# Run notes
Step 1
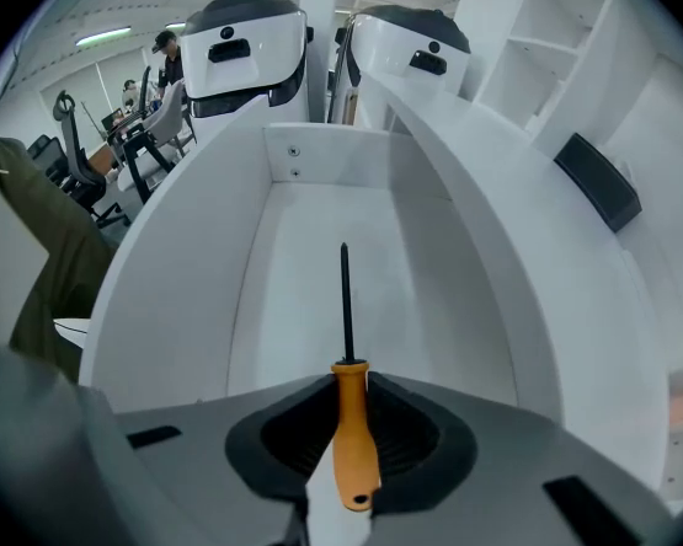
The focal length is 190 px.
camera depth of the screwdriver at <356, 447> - 92 millimeters
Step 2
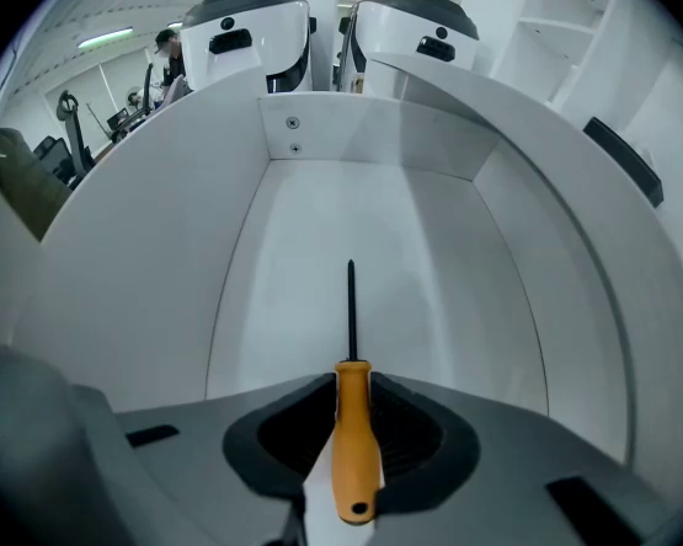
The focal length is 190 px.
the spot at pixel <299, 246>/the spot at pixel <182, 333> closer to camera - The spot at pixel <182, 333>
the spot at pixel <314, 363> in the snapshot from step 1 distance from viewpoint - 141 millimeters
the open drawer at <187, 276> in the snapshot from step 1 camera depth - 94 millimeters
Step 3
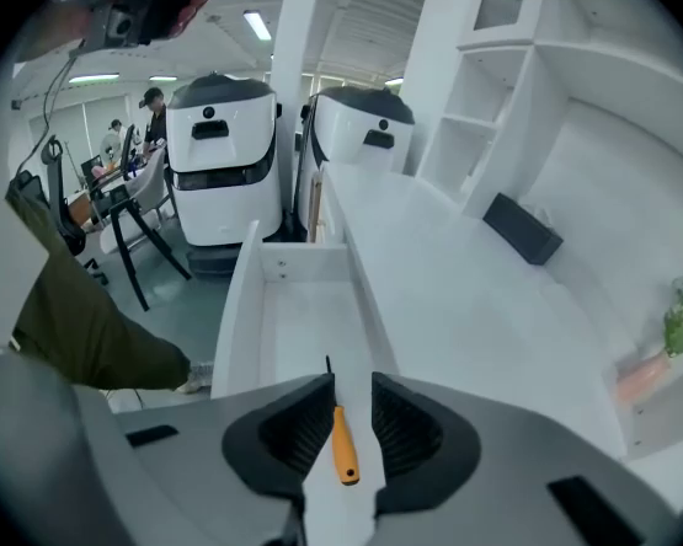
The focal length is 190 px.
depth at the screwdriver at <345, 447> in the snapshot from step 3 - 167 millimeters
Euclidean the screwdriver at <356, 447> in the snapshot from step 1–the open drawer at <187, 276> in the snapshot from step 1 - 150 millimeters
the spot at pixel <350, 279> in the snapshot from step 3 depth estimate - 377 millimeters
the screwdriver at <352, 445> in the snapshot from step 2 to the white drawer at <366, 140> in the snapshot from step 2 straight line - 288 millimeters
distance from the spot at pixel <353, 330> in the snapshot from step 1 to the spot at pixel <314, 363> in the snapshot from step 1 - 44 millimeters
